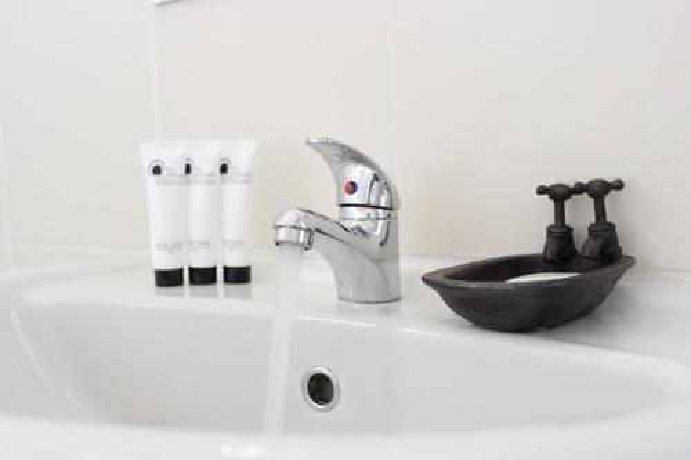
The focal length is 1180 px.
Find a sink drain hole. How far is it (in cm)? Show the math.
Location: (321, 388)
Endpoints: (315, 368), (326, 410)
Size in the image = √((326 - 315)² + (410 - 368)²) = 43 px
Physical size ≈ 3.3 cm
Distance = focal length · physical size / size in the image = 1180 · 3.3 / 43 = 90.6 cm
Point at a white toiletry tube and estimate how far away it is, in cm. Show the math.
Location: (166, 209)
Endpoints: (162, 142), (170, 285)
Size in the image = √((170 - 162)² + (285 - 142)²) = 143 px
Physical size ≈ 12.0 cm
Distance = focal length · physical size / size in the image = 1180 · 12.0 / 143 = 99.0 cm
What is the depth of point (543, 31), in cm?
90.9
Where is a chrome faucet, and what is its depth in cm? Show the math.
Location: (353, 228)
Endpoints: (332, 140), (369, 301)
Size in the image = √((369 - 332)² + (301 - 140)²) = 165 px
Physical size ≈ 12.7 cm
Distance = focal length · physical size / size in the image = 1180 · 12.7 / 165 = 90.8 cm
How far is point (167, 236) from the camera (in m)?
0.996
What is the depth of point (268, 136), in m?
1.074
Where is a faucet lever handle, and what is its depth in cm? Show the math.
Location: (357, 176)
Endpoints: (308, 138), (394, 209)
Size in the image = √((394 - 308)² + (209 - 138)²) = 112 px
Physical size ≈ 8.5 cm
Distance = focal length · physical size / size in the image = 1180 · 8.5 / 112 = 89.6 cm
